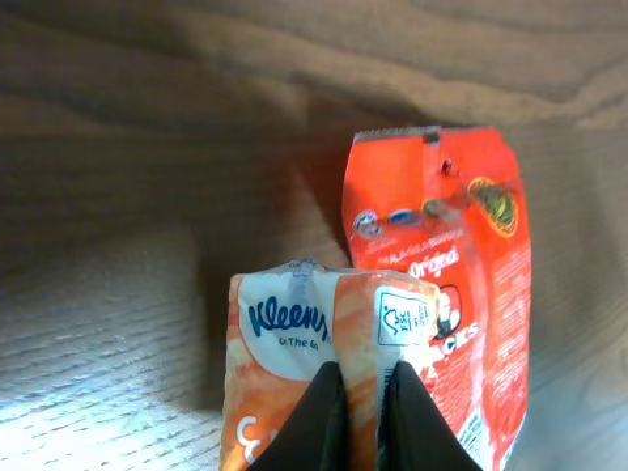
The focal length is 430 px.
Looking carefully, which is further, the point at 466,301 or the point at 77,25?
the point at 466,301

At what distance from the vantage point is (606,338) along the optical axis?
30.6 centimetres

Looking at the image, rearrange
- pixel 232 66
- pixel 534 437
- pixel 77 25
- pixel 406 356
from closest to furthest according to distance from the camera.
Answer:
pixel 406 356
pixel 77 25
pixel 232 66
pixel 534 437

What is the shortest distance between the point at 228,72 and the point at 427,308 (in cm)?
8.9

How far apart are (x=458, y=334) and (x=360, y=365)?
6.7 cm

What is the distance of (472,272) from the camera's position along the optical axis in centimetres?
14.4

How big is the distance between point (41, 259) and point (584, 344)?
12.66 inches

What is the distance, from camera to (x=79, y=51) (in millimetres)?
109

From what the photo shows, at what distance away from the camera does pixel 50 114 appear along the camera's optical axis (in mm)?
108

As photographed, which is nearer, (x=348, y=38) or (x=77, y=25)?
(x=77, y=25)

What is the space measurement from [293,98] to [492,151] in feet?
0.323

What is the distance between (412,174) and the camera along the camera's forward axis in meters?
0.140

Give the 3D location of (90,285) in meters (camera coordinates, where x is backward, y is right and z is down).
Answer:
(-0.116, -0.057, 0.013)

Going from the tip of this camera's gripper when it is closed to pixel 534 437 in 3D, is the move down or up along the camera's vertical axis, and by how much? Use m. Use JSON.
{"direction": "down", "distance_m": 0.097}

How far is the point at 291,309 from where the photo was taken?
9.8cm

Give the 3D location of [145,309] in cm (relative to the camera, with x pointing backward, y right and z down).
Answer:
(-12.4, -4.7, 2.1)

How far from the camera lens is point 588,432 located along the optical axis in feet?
1.007

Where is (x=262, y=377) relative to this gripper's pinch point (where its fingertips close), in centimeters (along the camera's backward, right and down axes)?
(-0.6, -2.1, -0.1)

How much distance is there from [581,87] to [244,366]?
25.9cm

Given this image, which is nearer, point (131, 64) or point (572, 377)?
point (131, 64)

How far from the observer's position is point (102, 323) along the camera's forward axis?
11.9 cm

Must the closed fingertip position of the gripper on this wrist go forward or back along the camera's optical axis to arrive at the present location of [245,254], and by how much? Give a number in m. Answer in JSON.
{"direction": "forward", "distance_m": 0.044}

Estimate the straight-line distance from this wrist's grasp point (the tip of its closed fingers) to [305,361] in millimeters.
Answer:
12

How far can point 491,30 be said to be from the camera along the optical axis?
192 mm

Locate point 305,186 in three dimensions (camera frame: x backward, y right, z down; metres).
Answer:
(-0.147, -0.002, -0.017)

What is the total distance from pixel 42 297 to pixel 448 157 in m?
0.135

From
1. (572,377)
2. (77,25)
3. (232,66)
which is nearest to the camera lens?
(77,25)
